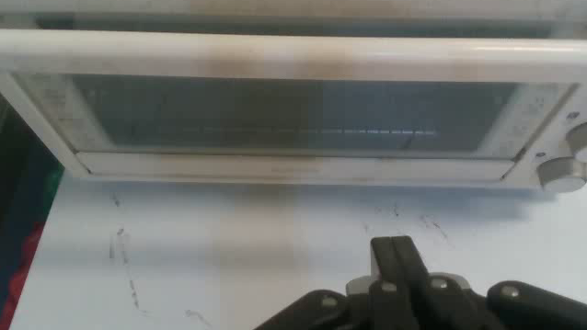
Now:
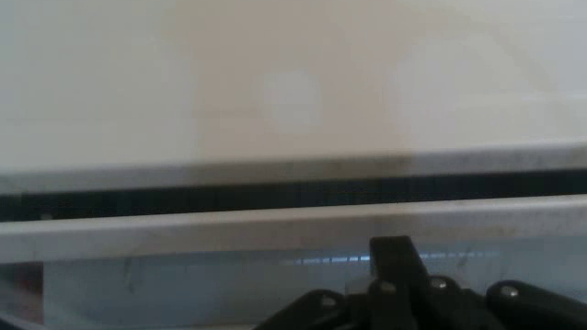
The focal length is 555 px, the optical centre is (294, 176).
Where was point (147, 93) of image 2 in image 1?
out of view
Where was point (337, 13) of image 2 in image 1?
out of view
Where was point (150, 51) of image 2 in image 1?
out of view
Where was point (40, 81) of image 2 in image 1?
out of view
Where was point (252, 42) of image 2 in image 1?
out of view
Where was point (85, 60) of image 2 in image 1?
out of view
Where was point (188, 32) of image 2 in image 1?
out of view
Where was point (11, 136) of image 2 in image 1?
out of view
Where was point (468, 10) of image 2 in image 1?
out of view
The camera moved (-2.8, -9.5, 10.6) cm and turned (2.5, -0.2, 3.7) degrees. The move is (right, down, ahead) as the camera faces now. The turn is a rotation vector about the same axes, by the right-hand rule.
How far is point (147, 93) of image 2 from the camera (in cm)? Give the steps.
In image 1: out of view, so can't triangulate
Estimated depth ≈ 20.5 cm
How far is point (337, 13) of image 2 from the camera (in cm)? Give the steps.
In image 1: out of view, so can't triangulate
Estimated depth ≈ 22.0 cm
